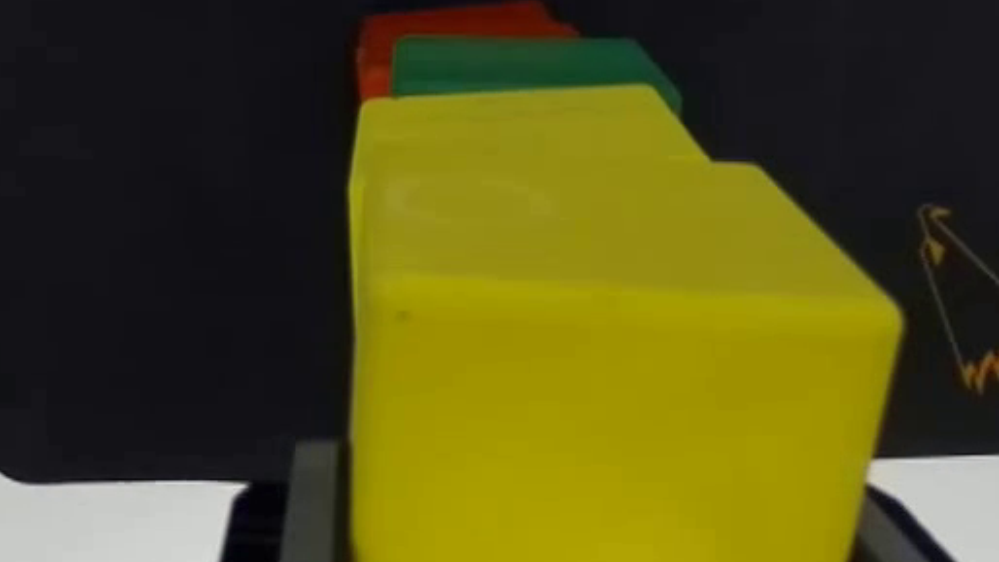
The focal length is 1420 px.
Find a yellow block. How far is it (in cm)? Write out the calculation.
Pixel: (626, 335)
Endpoints: (351, 415), (871, 446)
Span in pixels = √((871 - 351)² + (446 - 415)²) = 521 px
True span ≈ 5.1 cm
Depth = focal length · true span / span in pixels = 1420 · 5.1 / 521 = 13.9 cm
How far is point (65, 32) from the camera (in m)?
0.41
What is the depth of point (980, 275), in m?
0.42
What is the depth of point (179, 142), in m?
0.42
